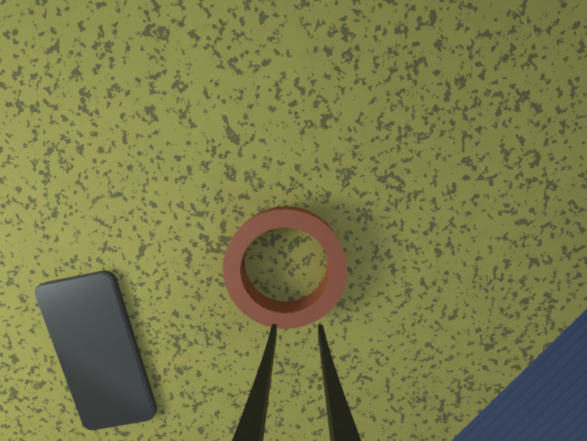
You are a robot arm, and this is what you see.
**From where this photo was taken, how far away is the phone @ (x=97, y=349)? Use cm. Roughly is fine. Digits only.**
29

**Which one is less deep in the scene, the point at (x=184, y=16) or the point at (x=296, y=340)?**
point at (x=184, y=16)

**Give the depth of the point at (x=129, y=327) relative to the camera. Use cm. Roughly is fine. Digits only.**
29

**Give me the direct distance from the phone @ (x=97, y=349) to the point at (x=264, y=61). Use cm. Roughly is fine. Digits only.**
30

**I'd like the distance from the camera to the point at (x=342, y=119). Use cm. Roughly is fine. Digits only.**
26

**From where this photo was taken, how far away is the point at (x=264, y=61)? Use cm. Roughly is fine. Digits only.**
25

